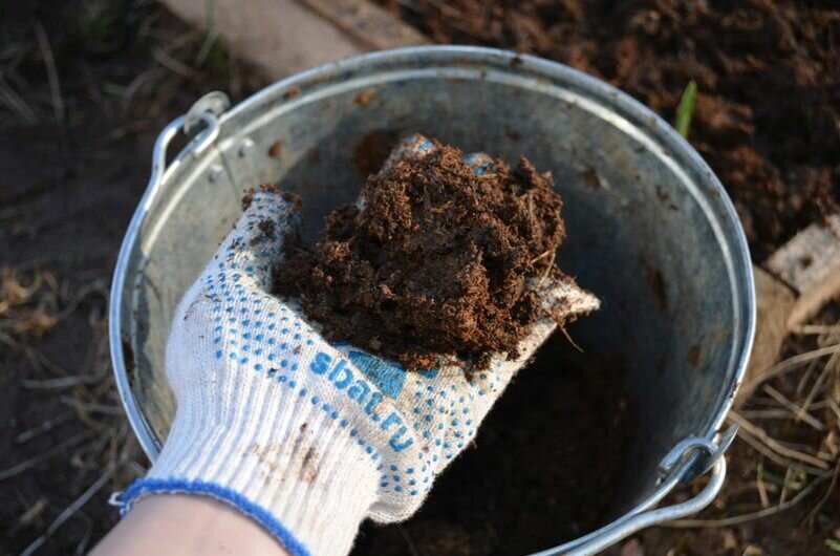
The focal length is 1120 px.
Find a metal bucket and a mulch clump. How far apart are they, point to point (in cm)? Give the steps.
Metal bucket: pixel (503, 114), depth ≈ 52.9 cm
Mulch clump: pixel (434, 261), depth ≈ 42.0 cm
Gap in the image plane ≈ 7.9 cm
Depth gap = 52.9 − 42.0 = 10.9 cm
Total distance = √(gap in the image plane² + depth gap²) = √(7.9² + 10.9²) = 13.5 cm
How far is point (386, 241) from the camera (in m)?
0.43
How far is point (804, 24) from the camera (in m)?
0.62
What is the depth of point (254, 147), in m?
0.51
